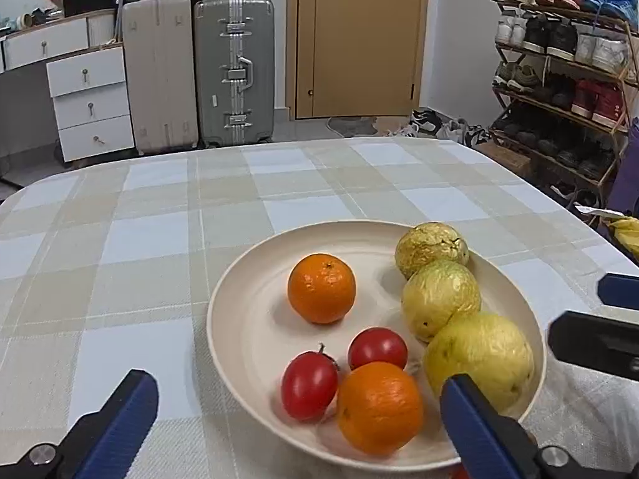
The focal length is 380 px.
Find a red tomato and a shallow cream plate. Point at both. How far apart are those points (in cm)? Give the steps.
Red tomato: pixel (379, 343), depth ~ 21.7 cm
Shallow cream plate: pixel (254, 331), depth ~ 26.4 cm
Difference across the image ~ 7.8 cm
Depth difference = 26.4 - 21.7 = 4.7 cm
Total distance = sqrt(difference across the image**2 + depth difference**2) = sqrt(7.8**2 + 4.7**2) = 9.1 cm
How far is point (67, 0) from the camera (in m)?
1.297
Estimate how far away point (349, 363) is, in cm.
22.4
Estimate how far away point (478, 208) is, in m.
0.450
